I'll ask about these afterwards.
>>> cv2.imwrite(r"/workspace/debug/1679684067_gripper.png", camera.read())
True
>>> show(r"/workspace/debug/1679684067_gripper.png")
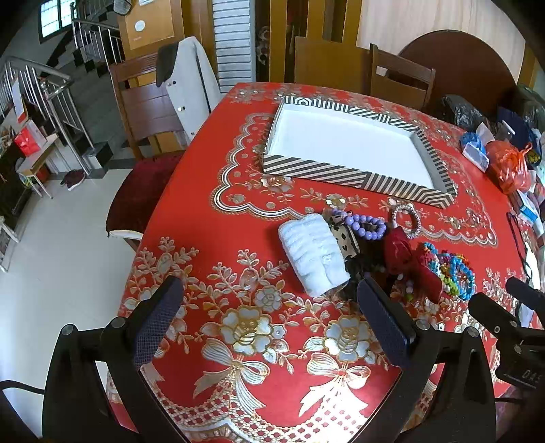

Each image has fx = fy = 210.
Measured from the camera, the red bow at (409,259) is 18.8 centimeters away.
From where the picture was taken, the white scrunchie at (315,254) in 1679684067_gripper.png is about 18.5 centimeters away.
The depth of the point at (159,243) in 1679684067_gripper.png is 23.5 centimeters.
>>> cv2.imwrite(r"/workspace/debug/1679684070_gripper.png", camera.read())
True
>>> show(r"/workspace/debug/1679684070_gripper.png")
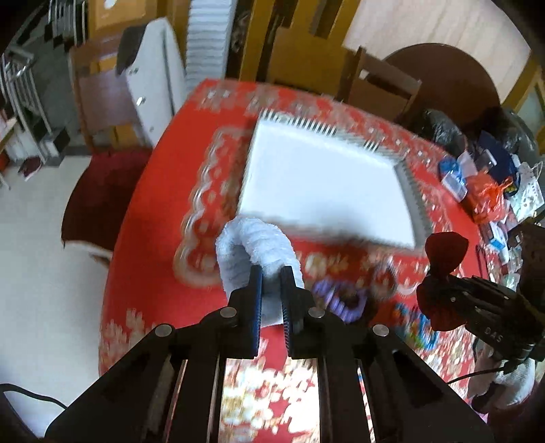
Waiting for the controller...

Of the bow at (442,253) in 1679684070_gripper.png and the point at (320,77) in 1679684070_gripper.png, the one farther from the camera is the point at (320,77) in 1679684070_gripper.png.
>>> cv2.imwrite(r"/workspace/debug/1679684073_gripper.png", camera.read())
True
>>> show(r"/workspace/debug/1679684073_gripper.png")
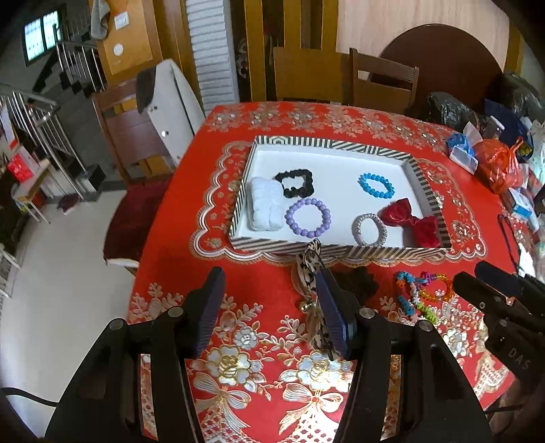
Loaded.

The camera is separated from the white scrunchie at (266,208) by 27.4 centimeters.
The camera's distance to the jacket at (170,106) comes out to 66.2 centimeters.
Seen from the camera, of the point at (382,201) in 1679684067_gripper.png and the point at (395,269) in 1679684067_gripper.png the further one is the point at (382,201) in 1679684067_gripper.png.
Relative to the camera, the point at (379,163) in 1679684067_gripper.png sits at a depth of 32.2 centimeters.
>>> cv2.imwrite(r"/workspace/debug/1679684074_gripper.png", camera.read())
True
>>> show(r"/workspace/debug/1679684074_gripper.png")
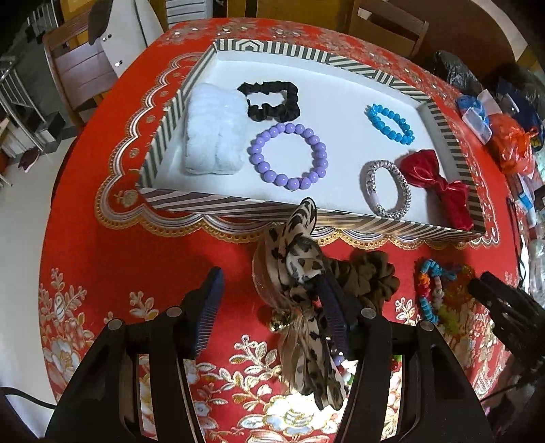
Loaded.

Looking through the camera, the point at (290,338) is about 11.5 centimeters away.
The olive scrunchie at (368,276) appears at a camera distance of 13.1 centimeters.
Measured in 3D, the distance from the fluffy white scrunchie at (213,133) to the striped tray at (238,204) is 5.4 centimeters.
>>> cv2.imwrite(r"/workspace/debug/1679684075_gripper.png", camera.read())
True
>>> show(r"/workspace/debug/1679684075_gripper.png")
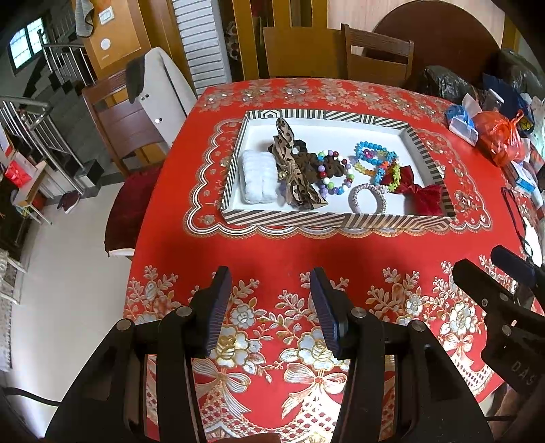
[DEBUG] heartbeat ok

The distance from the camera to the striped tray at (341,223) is 24.4 centimeters.
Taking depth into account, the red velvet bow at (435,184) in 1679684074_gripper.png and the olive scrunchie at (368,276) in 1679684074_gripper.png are 14.0 centimeters apart.
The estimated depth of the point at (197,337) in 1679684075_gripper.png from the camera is 6.7 centimeters.
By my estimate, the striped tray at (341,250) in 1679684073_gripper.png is 24.7 centimeters from the camera.
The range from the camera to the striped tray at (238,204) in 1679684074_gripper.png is 12.1 centimeters.
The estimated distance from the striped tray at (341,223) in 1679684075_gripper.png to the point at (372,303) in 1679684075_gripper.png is 10.2 centimeters.
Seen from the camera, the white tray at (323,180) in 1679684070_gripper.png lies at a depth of 32.3 centimeters.
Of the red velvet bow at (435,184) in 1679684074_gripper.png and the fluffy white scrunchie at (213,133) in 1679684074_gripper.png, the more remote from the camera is the red velvet bow.
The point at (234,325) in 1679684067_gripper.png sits 18.6 centimeters from the camera.
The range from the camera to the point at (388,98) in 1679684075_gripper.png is 45.0 centimeters.
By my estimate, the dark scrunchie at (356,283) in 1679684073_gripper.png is 23.4 centimeters from the camera.
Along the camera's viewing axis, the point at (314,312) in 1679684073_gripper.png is 21.8 centimeters out.
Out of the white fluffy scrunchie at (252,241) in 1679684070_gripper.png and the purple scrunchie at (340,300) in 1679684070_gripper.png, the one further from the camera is the purple scrunchie.
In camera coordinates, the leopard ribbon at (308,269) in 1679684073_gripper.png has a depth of 21.5 centimeters.
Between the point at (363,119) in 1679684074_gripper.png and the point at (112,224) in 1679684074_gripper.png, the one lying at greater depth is the point at (363,119) in 1679684074_gripper.png.
